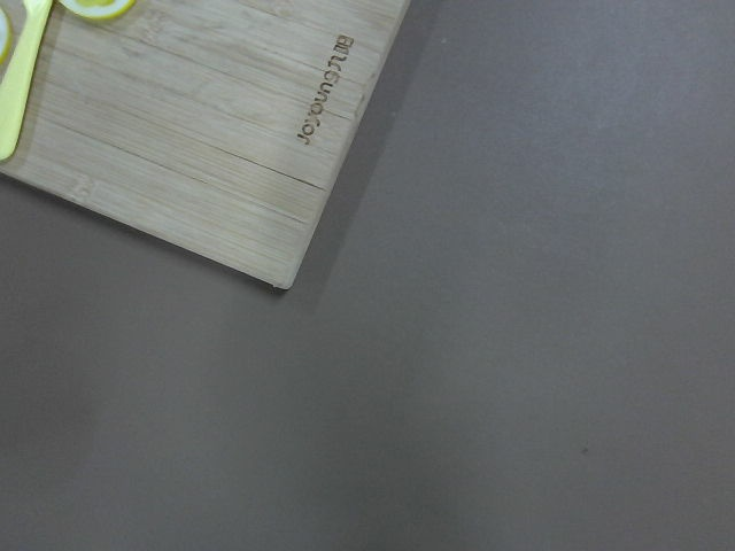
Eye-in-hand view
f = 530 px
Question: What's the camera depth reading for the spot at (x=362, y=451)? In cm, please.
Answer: 32.2

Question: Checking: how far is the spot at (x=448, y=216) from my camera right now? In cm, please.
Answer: 32.7

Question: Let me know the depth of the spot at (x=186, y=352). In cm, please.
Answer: 33.6

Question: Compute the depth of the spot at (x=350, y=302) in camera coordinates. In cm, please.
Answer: 32.9

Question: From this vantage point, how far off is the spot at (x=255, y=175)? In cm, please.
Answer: 32.3

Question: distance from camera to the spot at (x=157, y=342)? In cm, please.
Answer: 33.9

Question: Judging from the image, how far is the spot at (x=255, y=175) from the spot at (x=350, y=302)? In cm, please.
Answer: 9.7

